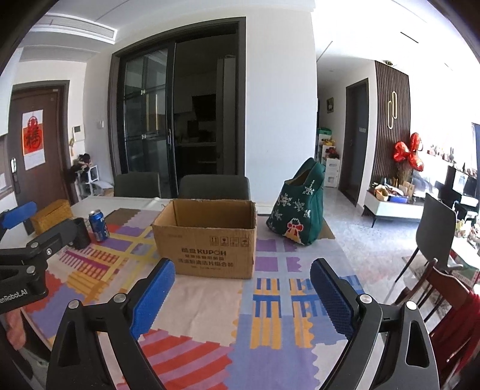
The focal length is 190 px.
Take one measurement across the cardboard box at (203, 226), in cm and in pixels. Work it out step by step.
Real span ≈ 20.5 cm
Opposite edges: (202, 277), (205, 199)
Span in the image = √((205 − 202)² + (277 − 199)²) = 78 px
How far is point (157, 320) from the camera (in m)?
0.301
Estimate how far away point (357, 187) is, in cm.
277.4
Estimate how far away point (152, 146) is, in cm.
172.0
